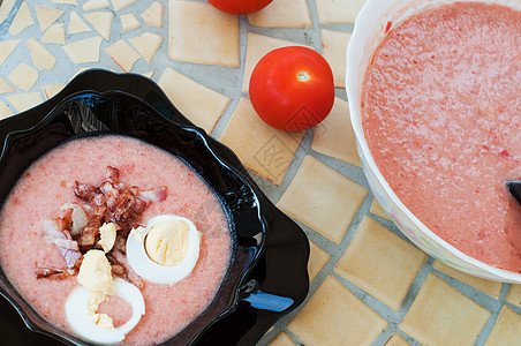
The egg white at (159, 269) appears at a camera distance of 558 mm.
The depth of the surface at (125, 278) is 558 mm.
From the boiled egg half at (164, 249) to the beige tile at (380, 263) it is 160 mm.
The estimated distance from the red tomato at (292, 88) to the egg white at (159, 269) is 160 mm.
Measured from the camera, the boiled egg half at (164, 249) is 560 mm away.
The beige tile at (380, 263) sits 594 mm from the camera.
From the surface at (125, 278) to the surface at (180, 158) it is 96 mm.
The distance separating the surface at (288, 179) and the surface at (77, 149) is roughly 157 mm.
